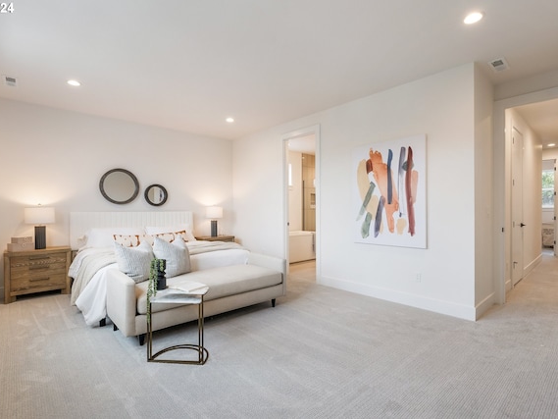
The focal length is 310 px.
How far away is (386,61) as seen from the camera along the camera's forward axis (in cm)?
310

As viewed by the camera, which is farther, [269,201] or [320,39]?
[269,201]

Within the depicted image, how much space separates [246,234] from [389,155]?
3.33 m

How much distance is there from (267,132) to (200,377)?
440 centimetres

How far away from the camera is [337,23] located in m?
2.45

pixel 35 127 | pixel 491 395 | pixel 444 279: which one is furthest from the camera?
pixel 35 127

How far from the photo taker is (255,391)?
1.98 meters

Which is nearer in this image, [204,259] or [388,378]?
[388,378]

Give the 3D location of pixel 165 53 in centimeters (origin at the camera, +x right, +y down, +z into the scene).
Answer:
(-109, -150, 295)

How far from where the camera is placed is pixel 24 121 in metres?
4.39

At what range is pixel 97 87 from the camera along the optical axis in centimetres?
379

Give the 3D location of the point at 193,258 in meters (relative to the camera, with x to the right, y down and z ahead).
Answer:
(-1.04, 0.60, 3.76)

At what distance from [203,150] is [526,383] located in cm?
571

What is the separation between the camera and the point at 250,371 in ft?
7.26

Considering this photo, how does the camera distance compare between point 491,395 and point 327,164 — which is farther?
point 327,164

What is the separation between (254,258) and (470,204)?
264 centimetres

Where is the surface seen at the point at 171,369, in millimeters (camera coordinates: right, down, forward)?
(-790, 1173, 2252)

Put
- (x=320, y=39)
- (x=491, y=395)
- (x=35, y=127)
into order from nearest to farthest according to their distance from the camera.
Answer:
1. (x=491, y=395)
2. (x=320, y=39)
3. (x=35, y=127)

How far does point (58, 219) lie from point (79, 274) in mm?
1530

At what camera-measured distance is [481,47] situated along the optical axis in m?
2.80

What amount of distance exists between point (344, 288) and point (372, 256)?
0.66m

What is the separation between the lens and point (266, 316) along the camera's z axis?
336 centimetres

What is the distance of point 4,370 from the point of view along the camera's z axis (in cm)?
223
